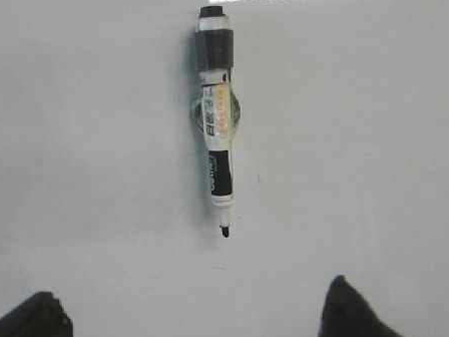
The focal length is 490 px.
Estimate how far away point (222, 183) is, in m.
0.292
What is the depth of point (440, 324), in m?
0.368
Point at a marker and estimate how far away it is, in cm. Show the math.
Location: (216, 105)
Opposite edges: (197, 121), (237, 121)
Span in pixels = 237 - 197 = 40 px
Actual span ~ 2.3 cm
Distance = focal length * actual span / span in pixels = 490 * 2.3 / 40 = 28.2 cm
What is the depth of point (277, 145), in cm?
31.1
